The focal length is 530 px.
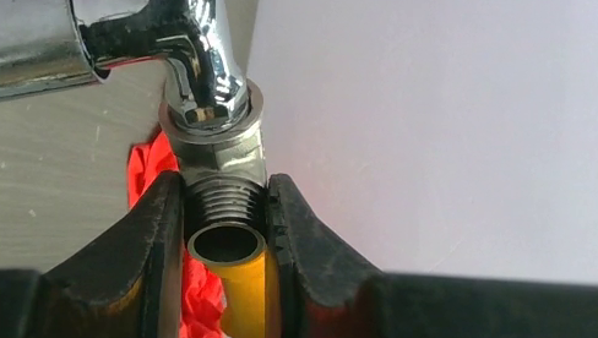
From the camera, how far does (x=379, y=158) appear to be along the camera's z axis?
0.864 meters

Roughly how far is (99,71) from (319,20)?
851 mm

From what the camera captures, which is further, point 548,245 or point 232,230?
point 548,245

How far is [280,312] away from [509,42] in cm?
85.0

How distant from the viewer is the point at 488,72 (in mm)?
844

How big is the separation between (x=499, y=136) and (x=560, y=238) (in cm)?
16.1

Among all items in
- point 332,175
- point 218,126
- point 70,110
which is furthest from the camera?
point 332,175

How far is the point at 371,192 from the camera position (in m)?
0.860

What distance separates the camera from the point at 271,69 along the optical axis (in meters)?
0.923

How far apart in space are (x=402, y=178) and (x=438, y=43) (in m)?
0.223

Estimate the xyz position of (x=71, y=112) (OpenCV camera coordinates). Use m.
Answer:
(-0.222, -0.055, 0.490)

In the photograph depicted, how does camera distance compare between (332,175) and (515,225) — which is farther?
(332,175)

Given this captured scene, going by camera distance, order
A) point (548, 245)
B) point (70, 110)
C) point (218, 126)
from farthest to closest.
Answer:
1. point (548, 245)
2. point (70, 110)
3. point (218, 126)

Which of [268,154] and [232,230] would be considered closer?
[232,230]

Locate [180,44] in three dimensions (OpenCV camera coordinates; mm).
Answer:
(-23, -24, 100)

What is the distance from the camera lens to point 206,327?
69.5 cm

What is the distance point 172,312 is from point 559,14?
2.843 feet

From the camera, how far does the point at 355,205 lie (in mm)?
863

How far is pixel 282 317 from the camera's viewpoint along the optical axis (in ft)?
0.269

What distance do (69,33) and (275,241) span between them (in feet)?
0.180

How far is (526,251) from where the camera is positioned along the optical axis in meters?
0.803

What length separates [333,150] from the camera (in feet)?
2.892

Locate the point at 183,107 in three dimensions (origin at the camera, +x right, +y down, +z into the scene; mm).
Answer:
(-25, -13, 112)
